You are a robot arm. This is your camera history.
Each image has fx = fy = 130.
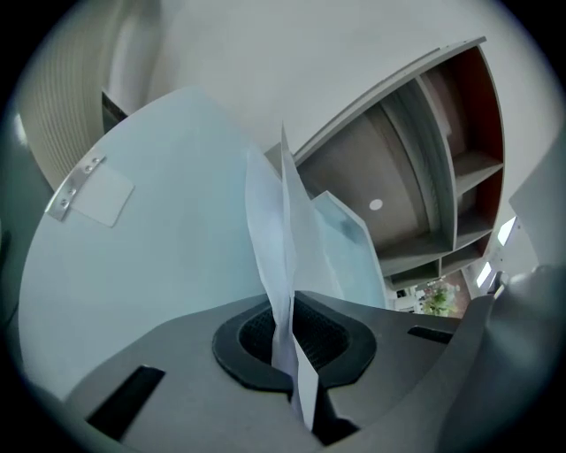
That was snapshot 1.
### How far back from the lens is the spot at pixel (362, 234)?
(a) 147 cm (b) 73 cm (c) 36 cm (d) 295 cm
(c) 36 cm

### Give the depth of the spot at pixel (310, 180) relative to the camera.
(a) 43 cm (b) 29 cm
(a) 43 cm

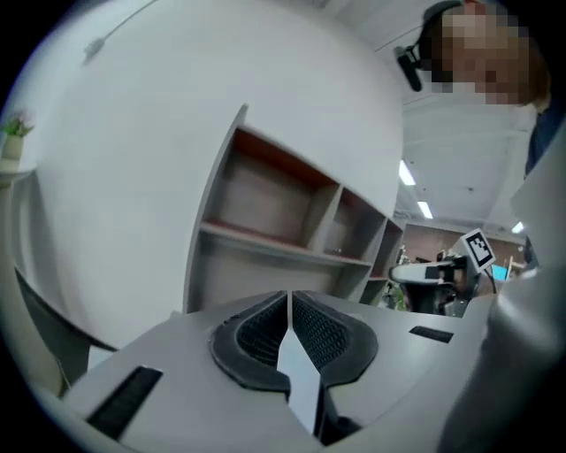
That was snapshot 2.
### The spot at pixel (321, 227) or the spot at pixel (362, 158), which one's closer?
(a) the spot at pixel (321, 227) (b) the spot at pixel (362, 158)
(a) the spot at pixel (321, 227)

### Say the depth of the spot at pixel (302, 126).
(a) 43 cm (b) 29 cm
(a) 43 cm

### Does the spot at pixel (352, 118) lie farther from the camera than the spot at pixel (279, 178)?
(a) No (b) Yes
(b) Yes

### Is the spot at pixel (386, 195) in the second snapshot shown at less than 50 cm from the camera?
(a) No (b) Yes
(a) No

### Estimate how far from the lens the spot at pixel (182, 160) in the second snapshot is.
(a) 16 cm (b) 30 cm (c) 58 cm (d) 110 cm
(b) 30 cm

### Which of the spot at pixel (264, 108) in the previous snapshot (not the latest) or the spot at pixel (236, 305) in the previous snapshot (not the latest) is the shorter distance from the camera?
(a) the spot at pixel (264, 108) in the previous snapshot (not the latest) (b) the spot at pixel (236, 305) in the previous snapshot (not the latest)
(b) the spot at pixel (236, 305) in the previous snapshot (not the latest)

